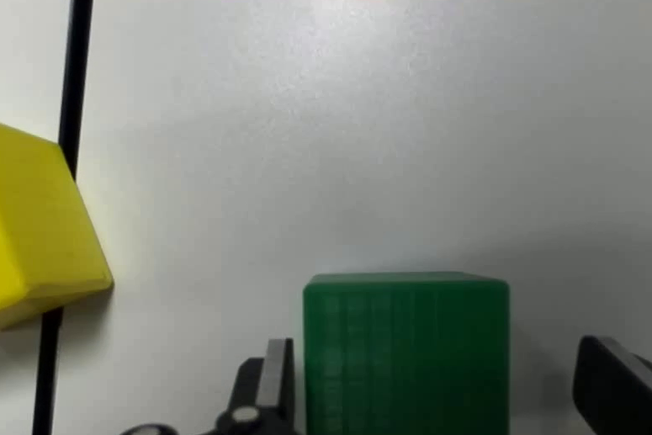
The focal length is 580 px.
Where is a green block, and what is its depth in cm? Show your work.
Location: (405, 331)
Edge pixels: (305, 377), (507, 377)
Apparent size = 507 − 305 = 202 px
True size ≈ 4.8 cm
Depth = focal length × true size / apparent size = 580 × 4.8 / 202 = 13.8 cm
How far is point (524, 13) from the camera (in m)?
0.178
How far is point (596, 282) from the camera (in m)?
0.184
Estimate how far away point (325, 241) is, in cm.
18.6
